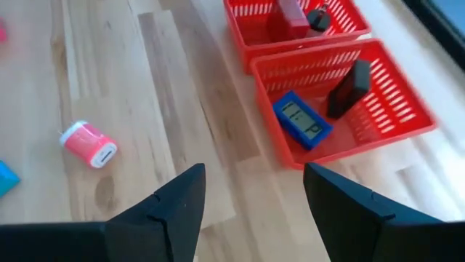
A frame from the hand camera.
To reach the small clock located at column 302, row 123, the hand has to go right.
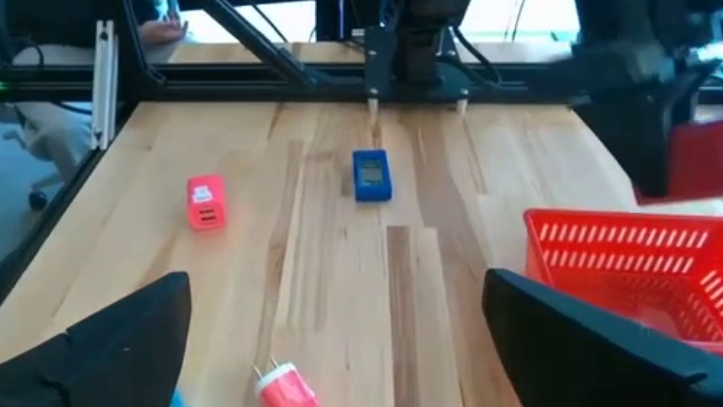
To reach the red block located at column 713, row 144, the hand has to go right.
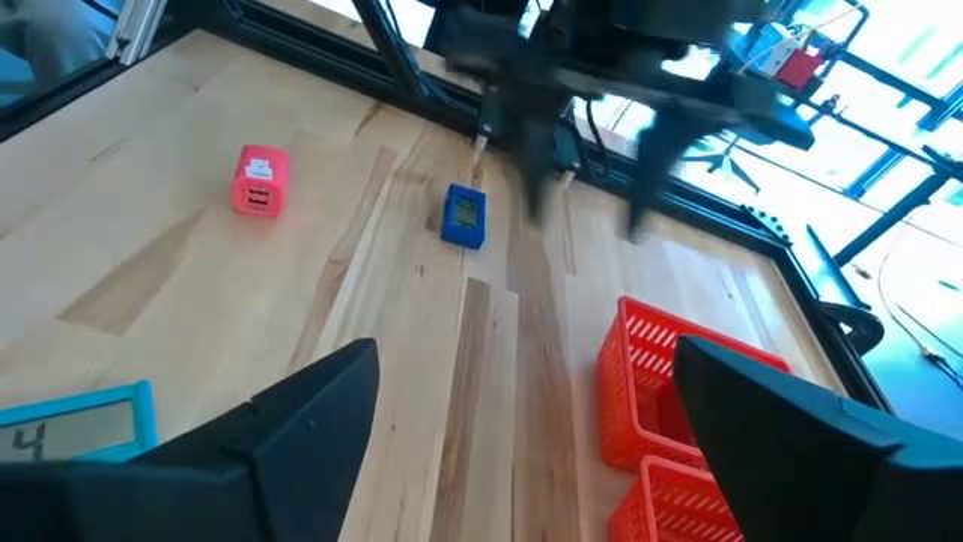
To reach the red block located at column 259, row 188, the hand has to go left.
